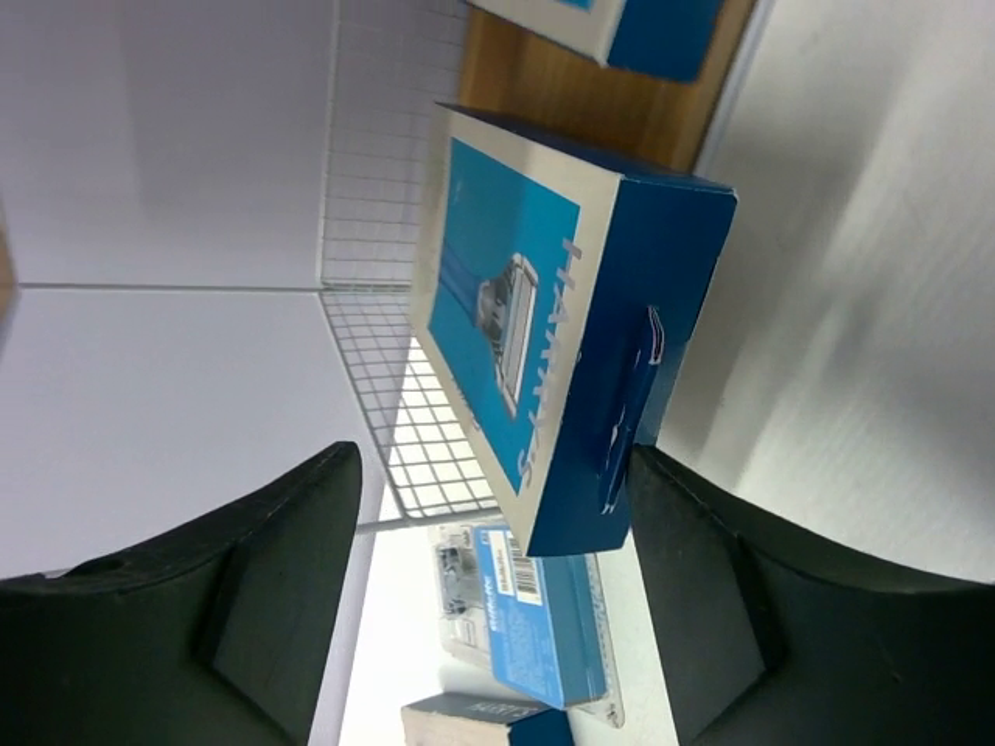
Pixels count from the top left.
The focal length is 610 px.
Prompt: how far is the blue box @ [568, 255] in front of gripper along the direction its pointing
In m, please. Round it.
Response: Approx. 0.04 m.

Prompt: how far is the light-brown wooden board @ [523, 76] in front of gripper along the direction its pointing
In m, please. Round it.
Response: Approx. 0.20 m.

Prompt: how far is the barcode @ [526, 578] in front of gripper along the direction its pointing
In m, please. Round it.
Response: Approx. 0.03 m.

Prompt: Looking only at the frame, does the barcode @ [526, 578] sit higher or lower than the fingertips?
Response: The barcode @ [526, 578] is lower in the frame.

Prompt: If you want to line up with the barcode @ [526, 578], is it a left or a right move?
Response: Should be right.

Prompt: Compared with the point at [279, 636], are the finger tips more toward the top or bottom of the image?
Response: The finger tips are closer to the top edge than the point at [279, 636].

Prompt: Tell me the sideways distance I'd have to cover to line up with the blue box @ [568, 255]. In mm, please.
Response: 21 mm to the right, more or less.

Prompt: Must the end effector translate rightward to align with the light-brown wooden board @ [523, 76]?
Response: Yep.

